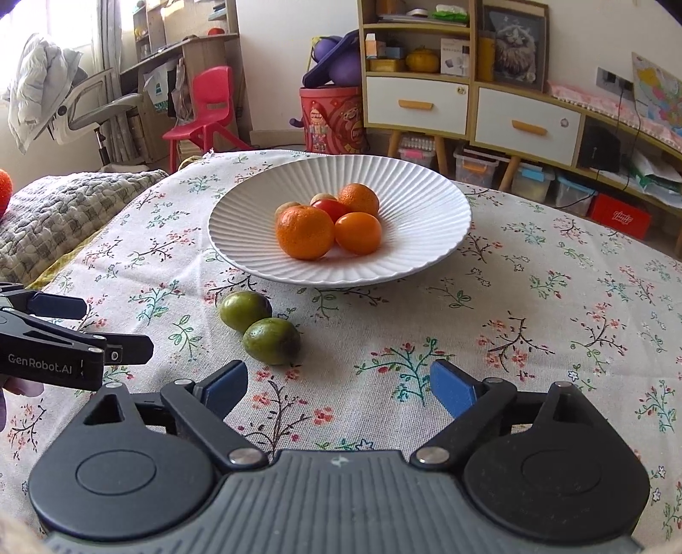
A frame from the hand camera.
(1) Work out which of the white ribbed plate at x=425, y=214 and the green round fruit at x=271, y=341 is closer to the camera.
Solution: The green round fruit.
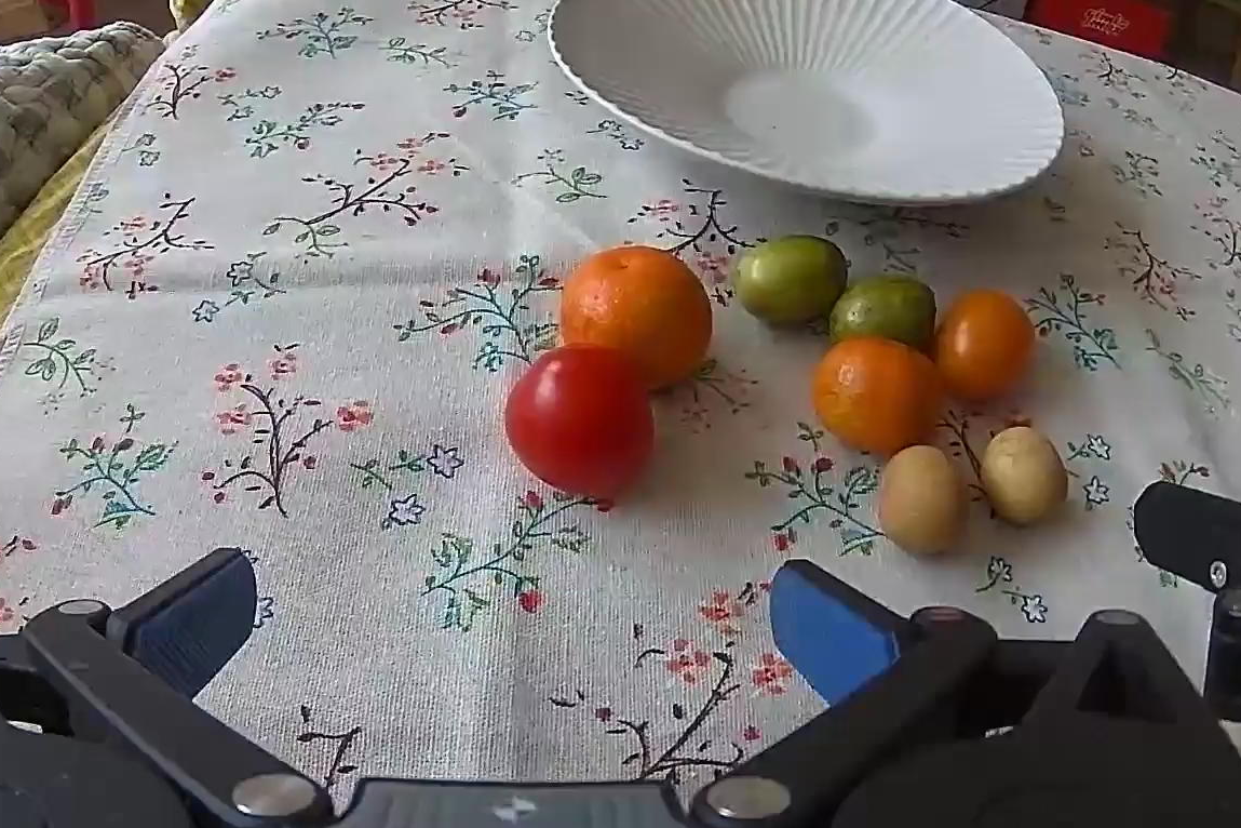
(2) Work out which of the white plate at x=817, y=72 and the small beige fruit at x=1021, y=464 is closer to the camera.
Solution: The small beige fruit.
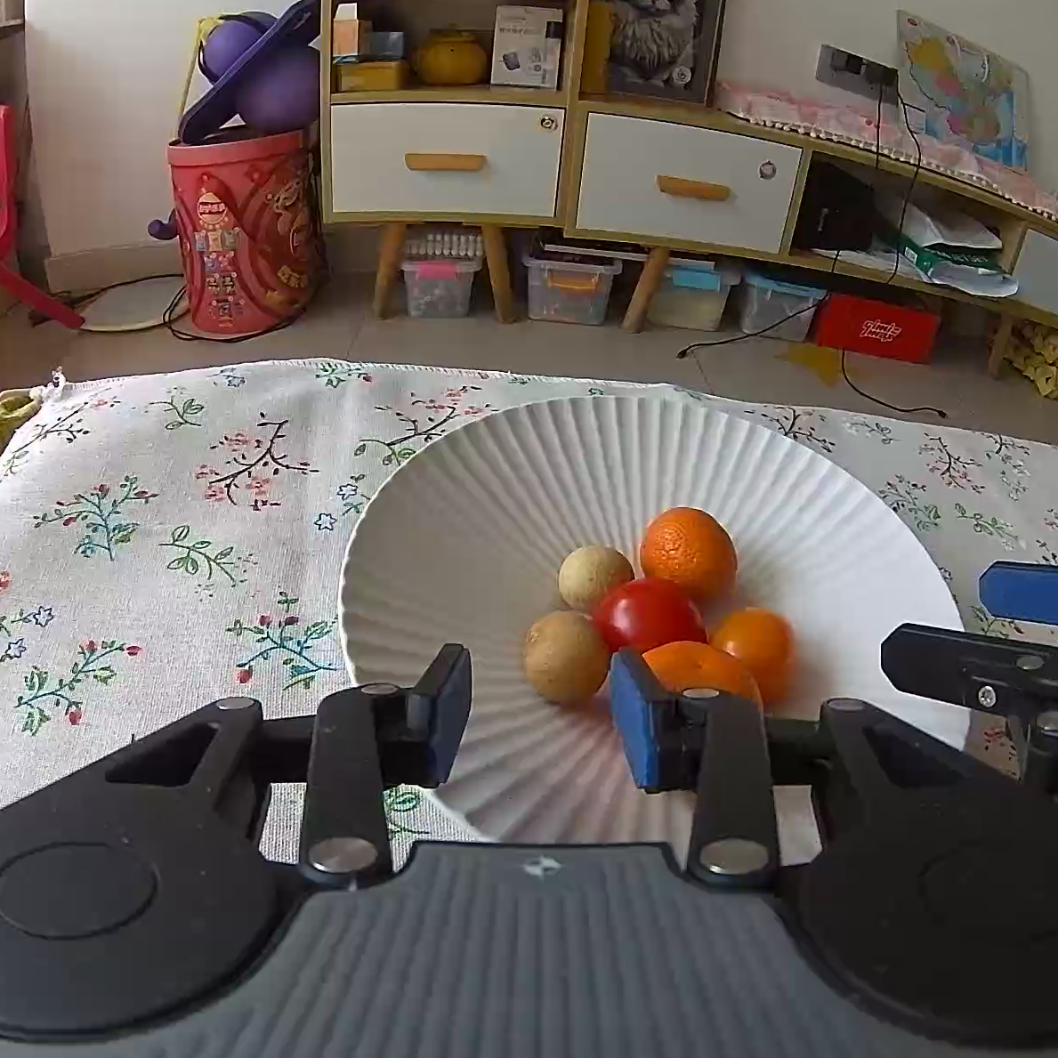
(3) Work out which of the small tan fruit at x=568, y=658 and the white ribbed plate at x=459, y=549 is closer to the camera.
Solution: The small tan fruit.
